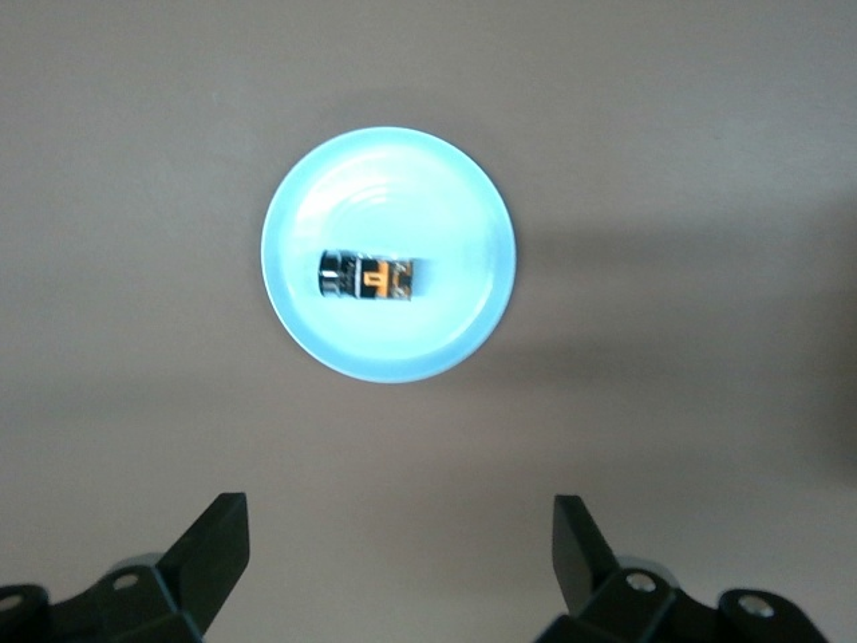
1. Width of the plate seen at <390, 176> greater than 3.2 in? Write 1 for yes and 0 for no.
1
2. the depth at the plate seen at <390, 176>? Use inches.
14.9 in
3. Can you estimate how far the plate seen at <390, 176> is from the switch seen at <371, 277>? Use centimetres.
7.8 cm
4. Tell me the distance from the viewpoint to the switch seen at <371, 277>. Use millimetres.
363 mm
